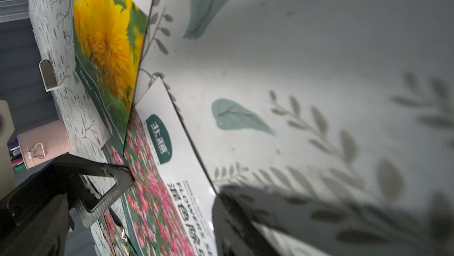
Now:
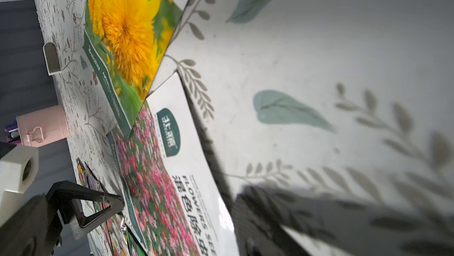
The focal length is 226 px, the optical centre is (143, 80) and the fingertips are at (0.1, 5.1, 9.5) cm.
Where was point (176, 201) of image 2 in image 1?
[173, 210]
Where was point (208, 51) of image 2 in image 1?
[173, 65]
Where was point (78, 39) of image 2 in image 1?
[69, 56]
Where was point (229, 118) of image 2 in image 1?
[196, 126]
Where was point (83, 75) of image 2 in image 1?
[77, 90]
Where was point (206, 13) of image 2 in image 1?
[167, 30]
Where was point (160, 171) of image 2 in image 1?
[156, 180]
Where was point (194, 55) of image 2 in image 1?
[162, 68]
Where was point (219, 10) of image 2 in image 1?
[176, 28]
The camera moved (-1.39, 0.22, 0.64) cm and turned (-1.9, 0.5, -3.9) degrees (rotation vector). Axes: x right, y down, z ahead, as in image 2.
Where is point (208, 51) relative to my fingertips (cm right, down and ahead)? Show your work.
In image 1: (173, 65)
Lens distortion: small
With the camera's turn undone = (173, 65) rotated by (1.9, -0.5, 3.9) degrees = (172, 59)
Shift in x = 172 - 208 = -36 px
Pixels from centre = 172 - 143 = 29 px
Depth = (focal length * move right - pixels from centre * move ahead) / shift = (226 * (-1.39) - 29 * 0.64) / (-36) = (-314.14 - 18.56) / (-36) = -332.7 / (-36) = 9.2 cm
Right of the camera = (x - centre x) * depth / focal length = (208 - 143) * 9.2 / 226 = 2.6 cm
Down from the camera = (y - centre y) * depth / focal length = (51 - 80) * 9.2 / 226 = -1.2 cm
From the fingertips = (right, down, depth) - fingertips = (2.6, -1.2, 9.2) - (0.1, 5.1, 9.5) = (2.5, -6.3, -0.3) cm
If I closed now, would that point be between the fingertips? no
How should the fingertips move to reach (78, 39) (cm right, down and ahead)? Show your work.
In image 1: (69, 56)
Lens distortion: small
With the camera's turn undone = (69, 56) rotated by (1.9, -0.5, 3.9) degrees = (69, 43)
Shift in x = 69 - 78 = -9 px, too small to triangulate
Depth by eye ~ 28.7 cm
Right of the camera ~ -8.3 cm
Down from the camera ~ -4.7 cm
From the fingertips = (right, down, depth) - fingertips = (-8.3, -4.7, 28.7) - (0.1, 5.1, 9.5) = (-8.4, -9.8, 19.2) cm
If I closed now, would that point be between the fingertips? no
